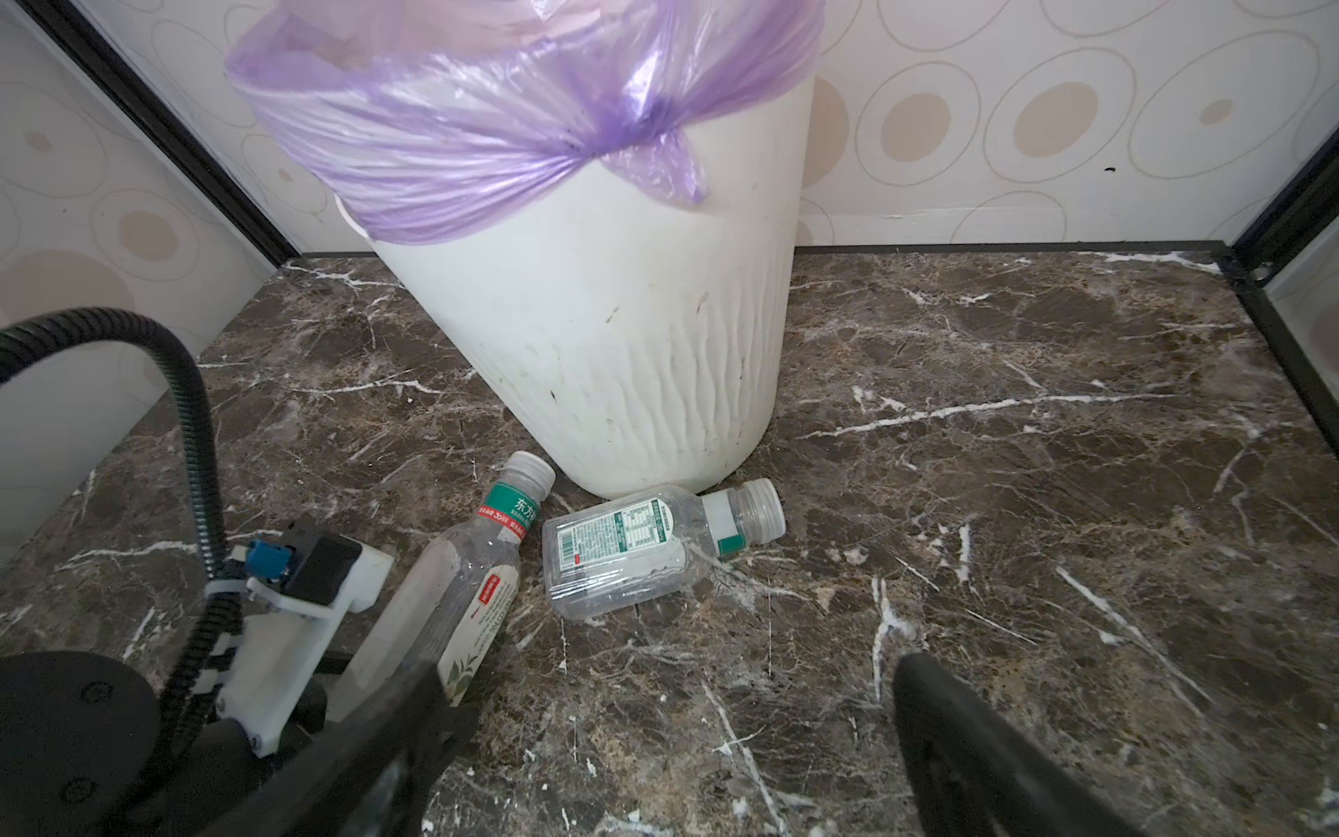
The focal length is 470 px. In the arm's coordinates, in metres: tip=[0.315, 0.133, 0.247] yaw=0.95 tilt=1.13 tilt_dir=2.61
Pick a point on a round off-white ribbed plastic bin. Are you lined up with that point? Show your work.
Round off-white ribbed plastic bin: at (611, 306)
Spot straight below the gripper: (737, 755)
Error right in the image ≈ -0.028 m
Error up in the image ≈ 0.139 m
Image right, in the arm's axes = (cos(yaw), sin(yaw)) = (cos(0.95), sin(0.95)) = (0.582, 0.813)
Image up, in the arm's axes = (-sin(yaw), cos(yaw)) = (-0.813, 0.582)
Move = error right * image right + error up * image up = -0.028 * (0.582, 0.813) + 0.139 * (-0.813, 0.582) = (-0.129, 0.058) m
Goal = tip + move = (0.315, 0.133) + (-0.129, 0.058) = (0.186, 0.191) m
Distance to move = sqrt((-0.129)^2 + 0.058^2) = 0.141 m
Lined up (within 0.02 m)? 0.141 >= 0.02, so no
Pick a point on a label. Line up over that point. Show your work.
Label: at (495, 594)
Spot straight below the gripper: (737, 755)
Error right in the image ≈ -0.152 m
Error up in the image ≈ 0.083 m
Image right, in the arm's axes = (cos(yaw), sin(yaw)) = (cos(0.95), sin(0.95)) = (0.582, 0.813)
Image up, in the arm's axes = (-sin(yaw), cos(yaw)) = (-0.813, 0.582)
Move = error right * image right + error up * image up = -0.152 * (0.582, 0.813) + 0.083 * (-0.813, 0.582) = (-0.156, -0.075) m
Goal = tip + move = (0.315, 0.133) + (-0.156, -0.075) = (0.159, 0.058) m
Distance to move = sqrt((-0.156)^2 + (-0.075)^2) = 0.173 m
Lined up before the move (within 0.02 m)? 0.173 >= 0.02, so no
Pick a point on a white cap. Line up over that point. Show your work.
White cap: at (523, 463)
Spot straight below the gripper: (737, 755)
Error right in the image ≈ -0.148 m
Error up in the image ≈ 0.177 m
Image right, in the arm's axes = (cos(yaw), sin(yaw)) = (cos(0.95), sin(0.95)) = (0.582, 0.813)
Image up, in the arm's axes = (-sin(yaw), cos(yaw)) = (-0.813, 0.582)
Move = error right * image right + error up * image up = -0.148 * (0.582, 0.813) + 0.177 * (-0.813, 0.582) = (-0.230, -0.017) m
Goal = tip + move = (0.315, 0.133) + (-0.230, -0.017) = (0.085, 0.116) m
Distance to move = sqrt((-0.230)^2 + (-0.017)^2) = 0.231 m
Lined up before the move (within 0.02 m)? 0.231 >= 0.02, so no
